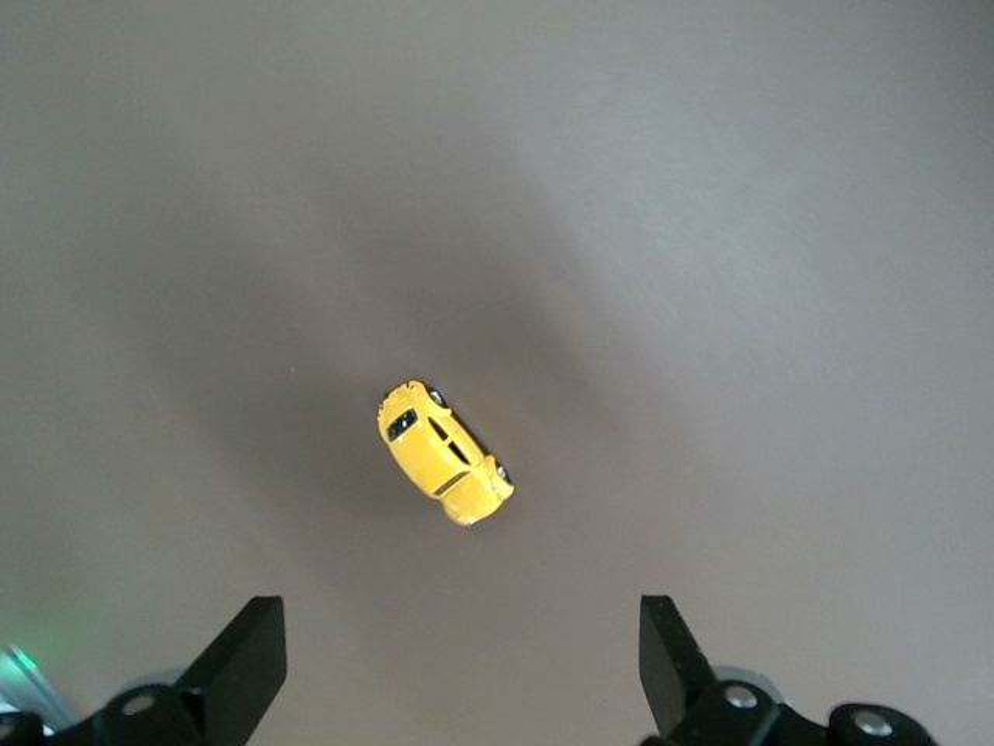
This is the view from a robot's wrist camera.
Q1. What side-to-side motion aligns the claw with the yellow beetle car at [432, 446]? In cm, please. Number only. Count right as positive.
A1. -3.4

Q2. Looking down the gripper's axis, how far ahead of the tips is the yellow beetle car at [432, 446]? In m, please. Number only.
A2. 0.220

